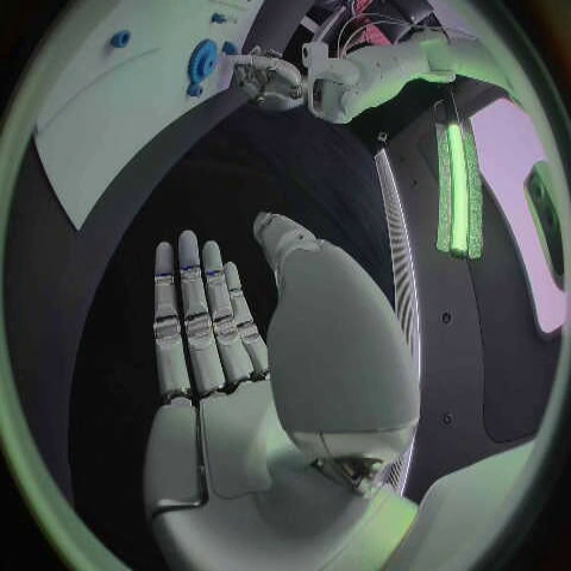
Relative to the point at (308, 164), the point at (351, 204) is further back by 0.18 meters.
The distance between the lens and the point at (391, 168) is 1.91 meters.
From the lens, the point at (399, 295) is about 1.34 meters away.
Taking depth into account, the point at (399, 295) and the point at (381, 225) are 0.65 meters apart.
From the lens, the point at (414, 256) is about 1.32 meters away.
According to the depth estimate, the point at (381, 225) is 1.54 meters from the camera.
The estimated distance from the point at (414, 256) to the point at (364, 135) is 2.07 meters.
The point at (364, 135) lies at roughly 2.14 meters from the camera.
